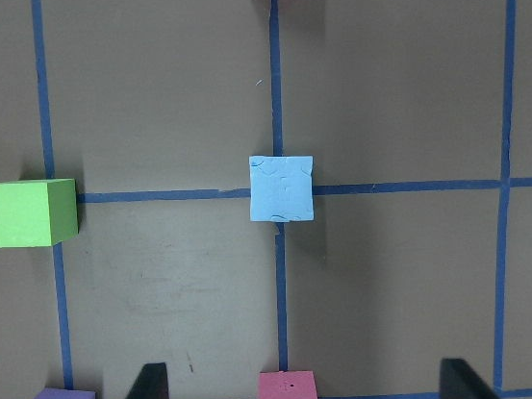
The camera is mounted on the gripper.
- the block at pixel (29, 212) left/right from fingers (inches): left by 9
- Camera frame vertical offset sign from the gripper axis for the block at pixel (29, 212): up
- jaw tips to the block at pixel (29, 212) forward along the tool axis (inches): 10
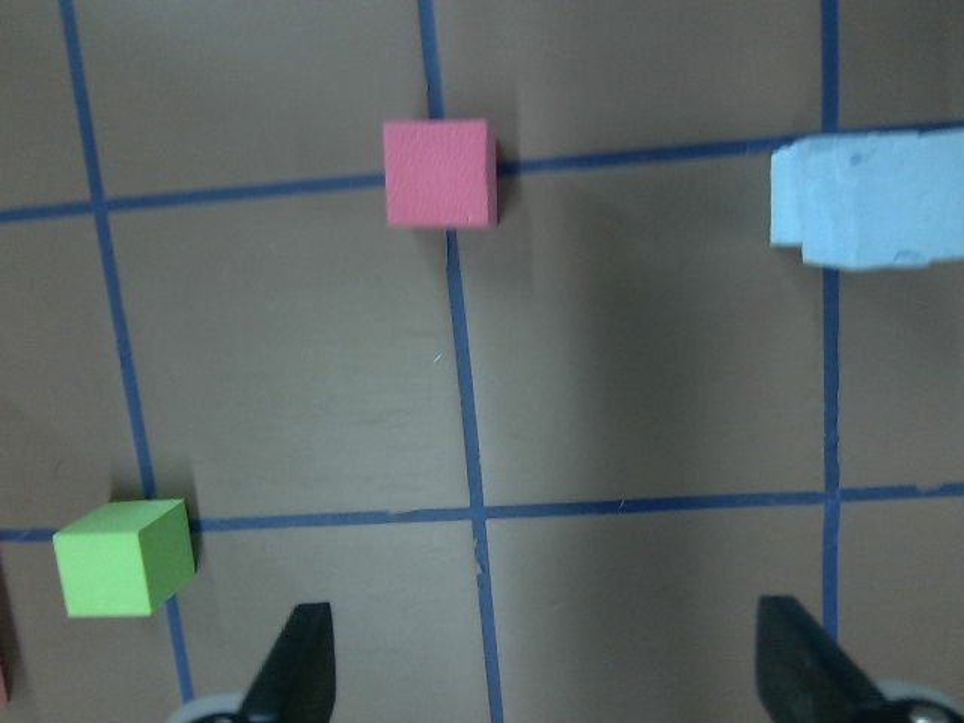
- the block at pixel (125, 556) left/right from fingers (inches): left by 10
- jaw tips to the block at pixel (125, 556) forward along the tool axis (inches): 11
